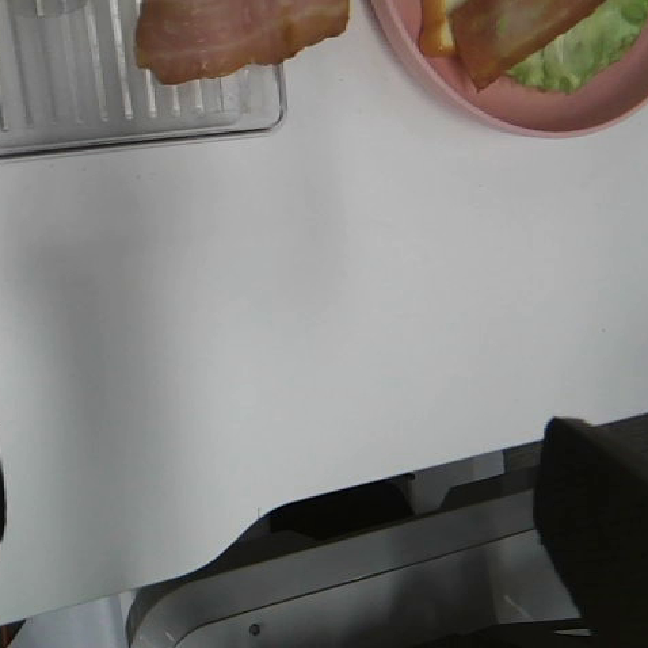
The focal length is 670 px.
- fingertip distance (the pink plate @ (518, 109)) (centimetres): 29.2
